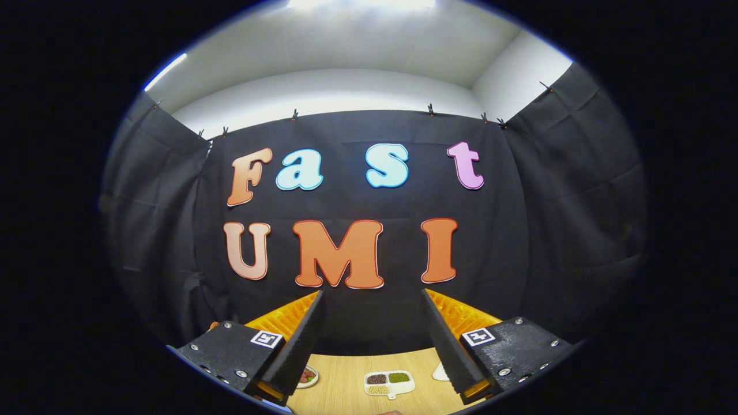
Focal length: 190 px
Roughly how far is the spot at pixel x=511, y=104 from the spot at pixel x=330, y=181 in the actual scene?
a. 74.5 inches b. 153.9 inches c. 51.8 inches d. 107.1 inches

a.

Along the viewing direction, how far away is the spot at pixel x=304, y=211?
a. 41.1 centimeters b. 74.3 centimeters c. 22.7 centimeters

b.

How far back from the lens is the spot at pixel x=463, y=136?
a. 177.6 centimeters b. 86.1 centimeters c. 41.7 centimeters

b.

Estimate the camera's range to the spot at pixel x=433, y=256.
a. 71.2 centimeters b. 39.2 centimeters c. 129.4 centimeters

a.

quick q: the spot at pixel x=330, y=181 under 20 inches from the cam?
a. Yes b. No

b.

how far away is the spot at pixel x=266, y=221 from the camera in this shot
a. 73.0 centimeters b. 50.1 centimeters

a.

